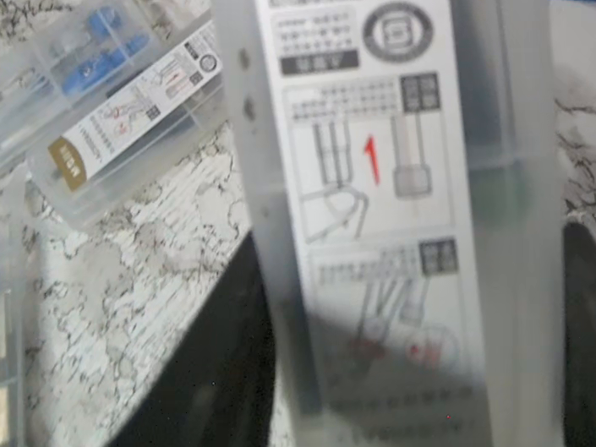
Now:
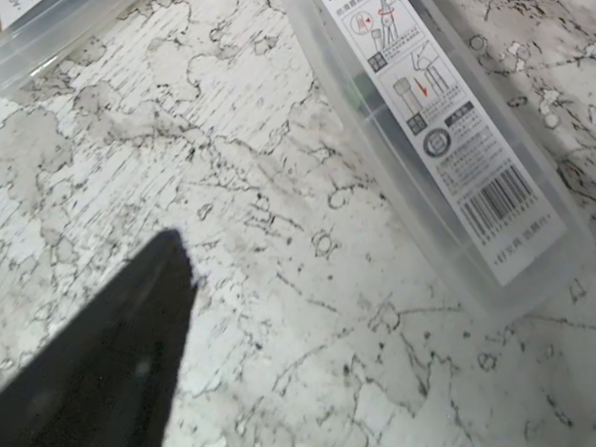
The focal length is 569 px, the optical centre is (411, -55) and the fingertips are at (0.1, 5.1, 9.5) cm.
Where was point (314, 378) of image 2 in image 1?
out of view
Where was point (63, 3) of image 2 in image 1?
[136, 157]
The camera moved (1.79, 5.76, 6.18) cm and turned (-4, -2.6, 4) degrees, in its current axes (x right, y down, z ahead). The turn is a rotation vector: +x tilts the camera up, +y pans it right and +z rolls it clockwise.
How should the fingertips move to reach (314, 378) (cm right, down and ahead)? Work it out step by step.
Match in image 1: out of view, so can't triangulate
Depth by eye ≈ 16.5 cm
Right of the camera ≈ -2.8 cm
Down from the camera ≈ 11.7 cm
Offset = (right, down, depth) - fingertips = (-2.8, 11.7, 16.5) - (0.1, 5.1, 9.5) = (-2.9, 6.6, 7.0) cm
Between the fingers? no
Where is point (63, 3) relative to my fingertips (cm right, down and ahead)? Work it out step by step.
Match in image 1: (136, 157)
Lens distortion: small
Without the rotation = (136, 157) rotated by (4, 2.6, -4) degrees = (187, 126)
Shift in x = 187 - 63 = 124 px
Pixels from centre = 187 - 411 = -224 px
Depth = (focal length × move right - pixels from centre × move ahead) / shift = (569 × 1.79 - (-224) × 6.18) / 124 = (1018.51 - (-1384.32)) / 124 = 2402.83 / 124 = 19.4 cm
Right of the camera = (x - centre x) × depth / focal length = (63 - 411) × 19.4 / 569 = -11.9 cm
Down from the camera = (y - centre y) × depth / focal length = (3 - (-55)) × 19.4 / 569 = 2.0 cm
Offset = (right, down, depth) - fingertips = (-11.9, 2.0, 19.4) - (0.1, 5.1, 9.5) = (-12.0, -3.1, 9.9) cm
Between the fingers? no
